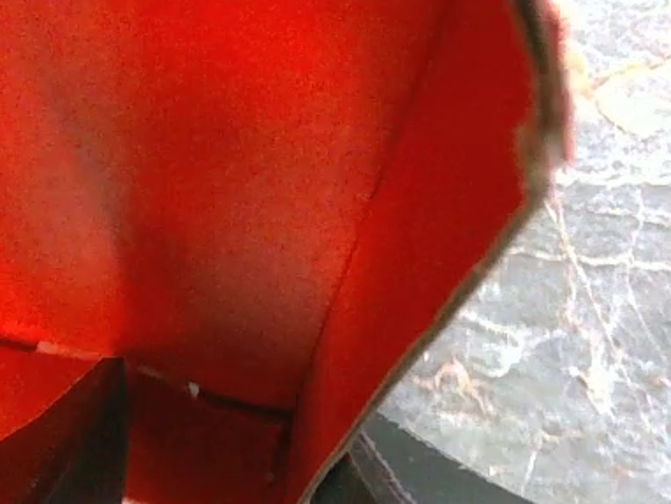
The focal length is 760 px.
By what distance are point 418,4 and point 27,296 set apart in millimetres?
84

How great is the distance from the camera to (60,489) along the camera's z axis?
80mm

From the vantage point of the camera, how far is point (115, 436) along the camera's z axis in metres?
0.11

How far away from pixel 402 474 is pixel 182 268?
0.04 meters

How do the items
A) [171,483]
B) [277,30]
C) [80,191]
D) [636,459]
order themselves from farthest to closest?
[636,459] > [171,483] > [80,191] > [277,30]

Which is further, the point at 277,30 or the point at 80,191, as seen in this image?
the point at 80,191

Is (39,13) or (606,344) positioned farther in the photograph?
(606,344)

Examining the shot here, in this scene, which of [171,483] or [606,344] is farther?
[606,344]

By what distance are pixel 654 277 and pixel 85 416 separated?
0.12 m

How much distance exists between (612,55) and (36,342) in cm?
13.5

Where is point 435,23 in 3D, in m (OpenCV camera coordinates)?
(0.008, -0.020, 0.068)

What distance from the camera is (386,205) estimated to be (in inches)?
3.25

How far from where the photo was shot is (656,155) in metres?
0.17

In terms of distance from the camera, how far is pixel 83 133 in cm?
8.4

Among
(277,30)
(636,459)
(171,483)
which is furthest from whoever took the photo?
(636,459)

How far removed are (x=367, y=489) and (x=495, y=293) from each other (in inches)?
3.35

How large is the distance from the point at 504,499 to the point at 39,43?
6.8cm

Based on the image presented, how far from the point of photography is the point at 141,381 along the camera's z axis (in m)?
0.14

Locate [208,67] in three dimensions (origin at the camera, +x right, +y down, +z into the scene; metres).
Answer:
(-0.012, -0.018, 0.074)

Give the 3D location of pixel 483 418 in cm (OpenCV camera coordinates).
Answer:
(2.9, 3.4, 15.8)

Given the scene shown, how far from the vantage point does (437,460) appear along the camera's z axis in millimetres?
96

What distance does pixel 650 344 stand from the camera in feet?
0.54

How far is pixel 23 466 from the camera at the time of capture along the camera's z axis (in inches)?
3.37
